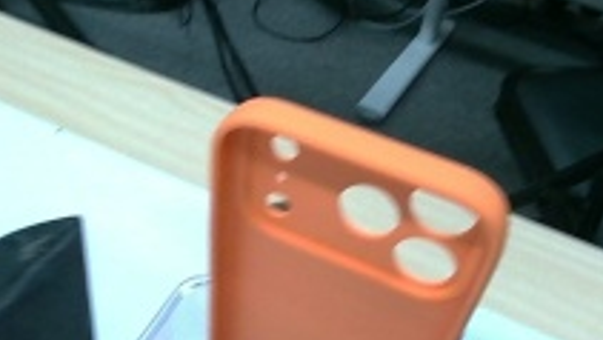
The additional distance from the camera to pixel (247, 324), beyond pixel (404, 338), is 1.2 inches.
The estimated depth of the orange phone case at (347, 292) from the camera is 6.9 inches.
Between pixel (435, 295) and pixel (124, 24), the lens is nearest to pixel (435, 295).
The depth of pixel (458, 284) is 6.2 inches.
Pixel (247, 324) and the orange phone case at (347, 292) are 1.8 inches apart.
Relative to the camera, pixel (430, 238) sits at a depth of 6.2 inches.
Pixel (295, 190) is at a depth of 6.6 inches.
